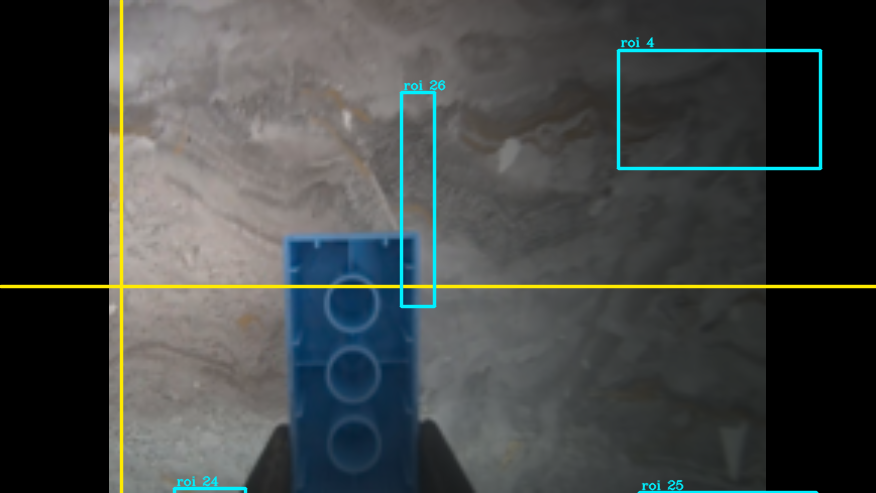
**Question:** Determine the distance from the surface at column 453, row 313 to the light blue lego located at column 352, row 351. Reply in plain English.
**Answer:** The distance of the surface at column 453, row 313 from the light blue lego located at column 352, row 351 is about 5.6 centimeters.

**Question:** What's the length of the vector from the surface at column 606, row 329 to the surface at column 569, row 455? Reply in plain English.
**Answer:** Measured point to point, the surface at column 606, row 329 and the surface at column 569, row 455 are 4.6 centimeters apart.

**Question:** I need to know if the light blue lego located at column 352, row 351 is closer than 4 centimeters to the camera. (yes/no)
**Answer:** no

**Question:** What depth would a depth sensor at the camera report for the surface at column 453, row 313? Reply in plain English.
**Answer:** Along the camera's viewing axis, the surface at column 453, row 313 is 14.2 centimeters out.

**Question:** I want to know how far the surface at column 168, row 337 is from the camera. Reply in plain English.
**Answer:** The camera's distance to the surface at column 168, row 337 comes out to 11.8 centimeters.

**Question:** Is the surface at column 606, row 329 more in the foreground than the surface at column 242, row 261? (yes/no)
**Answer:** no

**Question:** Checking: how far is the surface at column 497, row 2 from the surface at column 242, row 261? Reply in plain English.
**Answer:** The distance from the surface at column 497, row 2 to the surface at column 242, row 261 is 13.3 centimeters.

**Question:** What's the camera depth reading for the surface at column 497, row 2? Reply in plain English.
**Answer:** The surface at column 497, row 2 lies at roughly 14.4 centimeters from the camera.

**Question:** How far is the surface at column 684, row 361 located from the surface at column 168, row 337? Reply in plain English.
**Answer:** The actual distance between the surface at column 684, row 361 and the surface at column 168, row 337 is close to 19.3 centimeters.

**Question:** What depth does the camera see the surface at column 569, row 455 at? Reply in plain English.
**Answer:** From the viewpoint of this photo, the surface at column 569, row 455 is 15.3 centimeters away.

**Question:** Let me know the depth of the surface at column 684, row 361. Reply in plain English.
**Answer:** In camera coordinates, the surface at column 684, row 361 has a depth of 16.2 centimeters.

